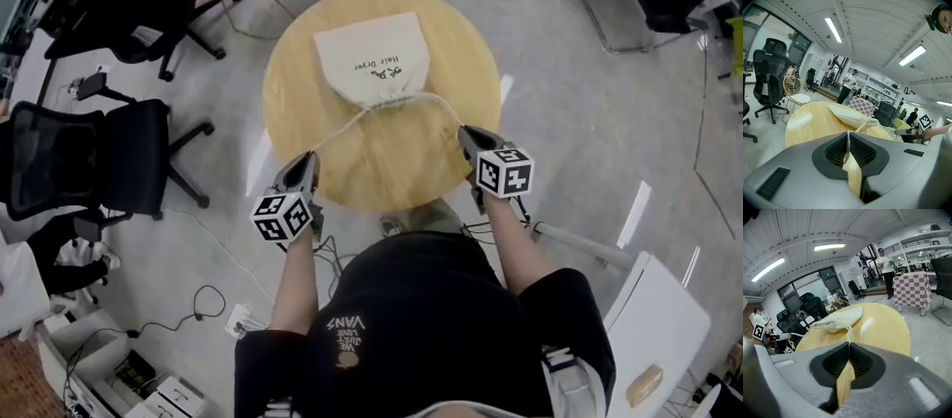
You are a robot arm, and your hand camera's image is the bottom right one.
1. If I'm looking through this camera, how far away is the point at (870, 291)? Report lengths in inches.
Roughly 147.0 in.
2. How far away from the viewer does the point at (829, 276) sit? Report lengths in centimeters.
Roughly 380.8 cm.
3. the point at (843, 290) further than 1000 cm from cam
No.
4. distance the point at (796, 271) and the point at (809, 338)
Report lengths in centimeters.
Roughly 406.3 cm.
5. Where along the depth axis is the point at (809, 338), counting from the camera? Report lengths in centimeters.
Roughly 35.2 cm.
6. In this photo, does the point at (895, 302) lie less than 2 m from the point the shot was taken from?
Yes.
